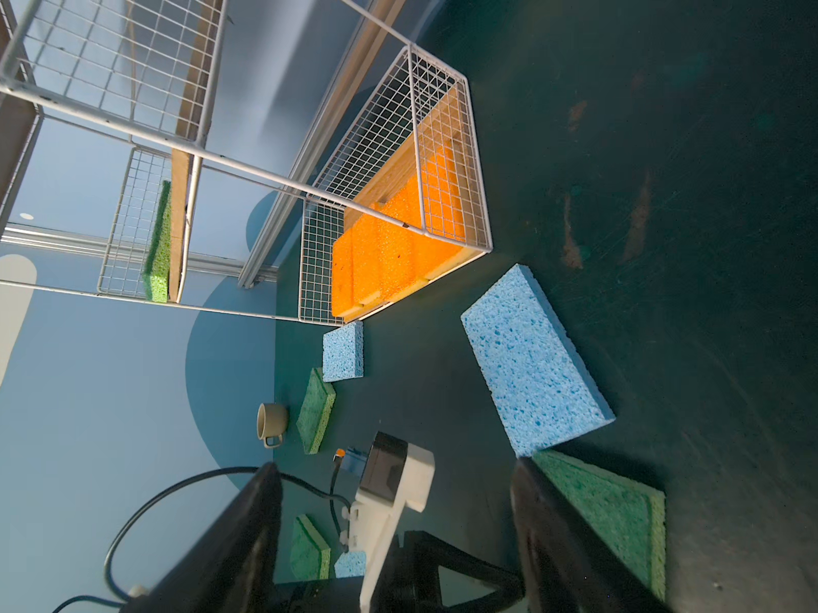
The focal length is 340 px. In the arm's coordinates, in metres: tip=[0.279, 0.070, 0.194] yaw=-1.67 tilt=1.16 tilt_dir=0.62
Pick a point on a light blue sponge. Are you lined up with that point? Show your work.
Light blue sponge: at (343, 341)
Where the gripper would land if lowered vertically: (669, 445)
Gap right in the picture ≈ -0.388 m
Gap up in the picture ≈ 0.104 m
Picture right, in the arm's axes = (cos(yaw), sin(yaw)) = (cos(-1.67), sin(-1.67)) = (-0.099, -0.995)
Picture up, in the arm's axes = (-sin(yaw), cos(yaw)) = (0.995, -0.099)
Move = gap right × picture right + gap up × picture up = -0.388 × (-0.099, -0.995) + 0.104 × (0.995, -0.099) = (0.142, 0.376) m
New position = tip + move = (0.279, 0.070) + (0.142, 0.376) = (0.421, 0.446) m
Distance to move = √(0.142² + 0.376²) = 0.402 m
Lined up (within 0.02 m)? 0.402 ≥ 0.02, so no
